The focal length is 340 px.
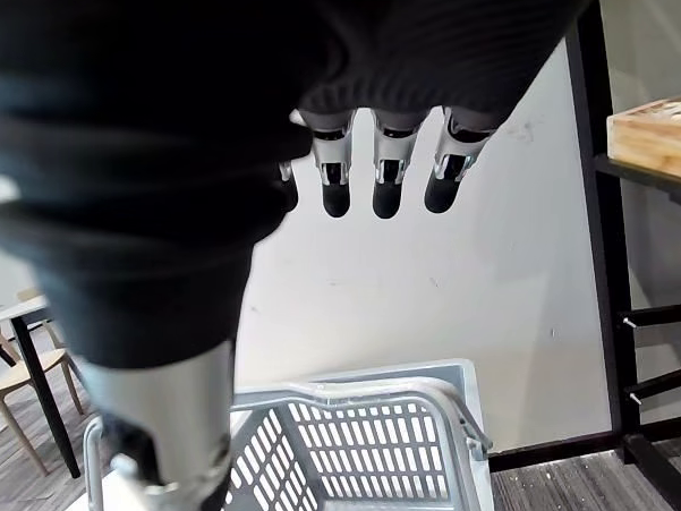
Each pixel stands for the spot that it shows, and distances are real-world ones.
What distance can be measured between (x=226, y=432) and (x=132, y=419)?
0.023 m

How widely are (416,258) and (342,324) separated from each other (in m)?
0.219

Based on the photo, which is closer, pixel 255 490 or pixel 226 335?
pixel 226 335

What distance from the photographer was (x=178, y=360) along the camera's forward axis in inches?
2.48

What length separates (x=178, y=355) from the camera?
63 millimetres

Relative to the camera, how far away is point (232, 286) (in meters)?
0.065

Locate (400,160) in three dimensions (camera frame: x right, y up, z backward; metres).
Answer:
(0.030, 0.048, -0.176)

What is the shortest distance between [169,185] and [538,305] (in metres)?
0.812

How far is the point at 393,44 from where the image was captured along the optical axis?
64 millimetres

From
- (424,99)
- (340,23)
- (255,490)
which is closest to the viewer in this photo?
(340,23)

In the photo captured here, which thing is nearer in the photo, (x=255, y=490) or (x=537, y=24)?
(x=537, y=24)

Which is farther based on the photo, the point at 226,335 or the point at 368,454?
the point at 368,454

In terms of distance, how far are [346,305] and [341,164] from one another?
61.0 centimetres

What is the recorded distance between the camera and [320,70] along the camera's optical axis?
0.203 feet

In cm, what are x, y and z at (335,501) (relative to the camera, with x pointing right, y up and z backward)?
(-0.7, -37.3, -51.0)

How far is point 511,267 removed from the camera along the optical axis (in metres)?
0.708

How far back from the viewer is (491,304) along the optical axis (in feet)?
2.403

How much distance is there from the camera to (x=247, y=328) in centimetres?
78.1

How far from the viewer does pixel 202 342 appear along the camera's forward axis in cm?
6.4

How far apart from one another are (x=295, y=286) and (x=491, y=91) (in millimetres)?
691

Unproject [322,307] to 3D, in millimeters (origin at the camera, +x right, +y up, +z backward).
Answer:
(-41, -117, -761)

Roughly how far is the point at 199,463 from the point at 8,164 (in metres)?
0.067

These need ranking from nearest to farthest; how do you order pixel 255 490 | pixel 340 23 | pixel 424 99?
pixel 340 23, pixel 424 99, pixel 255 490
